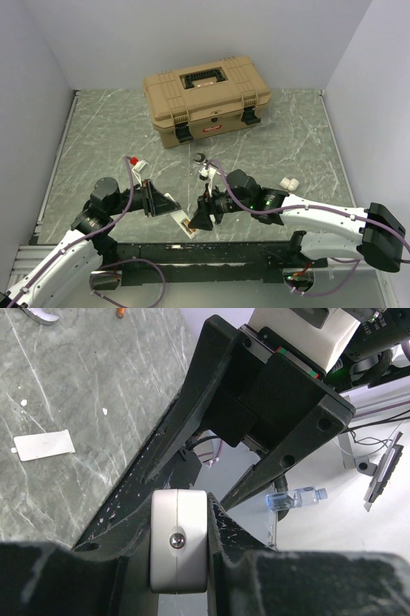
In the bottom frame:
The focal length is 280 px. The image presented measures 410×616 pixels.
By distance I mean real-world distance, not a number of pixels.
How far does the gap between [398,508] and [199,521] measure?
4.042 feet

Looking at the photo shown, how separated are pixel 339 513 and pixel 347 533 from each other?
0.346 ft

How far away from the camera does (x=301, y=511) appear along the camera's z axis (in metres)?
1.135

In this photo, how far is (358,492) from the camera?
106.6 centimetres

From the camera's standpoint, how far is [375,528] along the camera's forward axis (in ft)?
3.694

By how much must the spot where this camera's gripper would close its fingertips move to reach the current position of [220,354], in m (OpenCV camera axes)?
(0.019, -0.083, 0.019)

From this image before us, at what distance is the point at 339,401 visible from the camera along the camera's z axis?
16.3cm

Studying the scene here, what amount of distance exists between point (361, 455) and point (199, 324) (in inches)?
23.69

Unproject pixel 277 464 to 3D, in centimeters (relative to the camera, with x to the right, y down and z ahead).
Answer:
(4.7, 0.1, 18.2)

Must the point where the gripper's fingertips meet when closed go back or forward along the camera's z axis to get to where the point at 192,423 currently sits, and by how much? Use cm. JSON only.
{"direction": "forward", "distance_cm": 4.8}

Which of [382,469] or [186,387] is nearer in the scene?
[186,387]

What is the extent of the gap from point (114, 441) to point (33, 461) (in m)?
0.116

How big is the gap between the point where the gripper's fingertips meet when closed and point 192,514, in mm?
56

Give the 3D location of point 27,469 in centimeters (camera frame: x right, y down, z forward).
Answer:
(-16.8, 0.7, 25.6)

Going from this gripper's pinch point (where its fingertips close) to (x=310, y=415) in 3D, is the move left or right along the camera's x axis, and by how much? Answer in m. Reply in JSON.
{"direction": "right", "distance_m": 0.072}

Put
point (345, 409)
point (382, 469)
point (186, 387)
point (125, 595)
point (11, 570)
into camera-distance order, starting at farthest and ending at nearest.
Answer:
1. point (382, 469)
2. point (186, 387)
3. point (345, 409)
4. point (125, 595)
5. point (11, 570)

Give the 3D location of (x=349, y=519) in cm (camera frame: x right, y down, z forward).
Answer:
(58.4, 23.2, 112.6)

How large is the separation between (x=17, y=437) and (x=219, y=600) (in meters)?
0.265

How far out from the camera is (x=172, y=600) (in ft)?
1.260

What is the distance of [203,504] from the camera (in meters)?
0.096

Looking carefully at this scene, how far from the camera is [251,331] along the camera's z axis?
17.6 centimetres

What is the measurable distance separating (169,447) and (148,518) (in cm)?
9.7

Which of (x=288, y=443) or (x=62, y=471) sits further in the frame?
(x=62, y=471)

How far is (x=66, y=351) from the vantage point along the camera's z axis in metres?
0.329

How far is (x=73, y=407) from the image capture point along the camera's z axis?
1.051 feet

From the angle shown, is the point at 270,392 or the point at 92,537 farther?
the point at 92,537

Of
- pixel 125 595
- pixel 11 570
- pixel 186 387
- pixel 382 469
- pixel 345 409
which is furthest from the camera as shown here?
pixel 382 469
